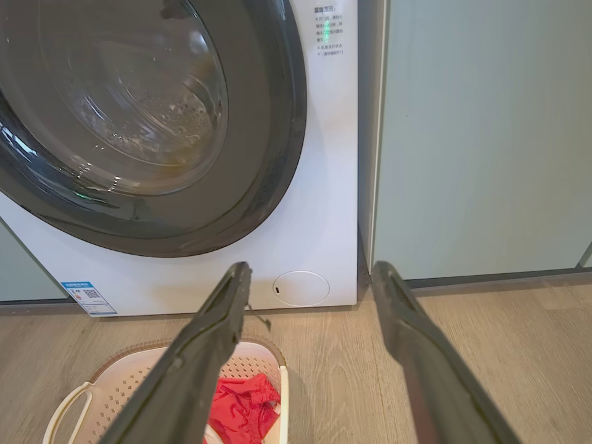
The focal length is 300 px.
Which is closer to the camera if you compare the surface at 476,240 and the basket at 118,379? the basket at 118,379
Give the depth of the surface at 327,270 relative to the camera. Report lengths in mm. approx. 570mm
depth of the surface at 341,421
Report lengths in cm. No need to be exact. approx. 49cm
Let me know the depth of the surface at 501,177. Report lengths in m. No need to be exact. approx. 0.46m
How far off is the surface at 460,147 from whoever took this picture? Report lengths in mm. approx. 432mm
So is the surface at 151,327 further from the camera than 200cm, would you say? no
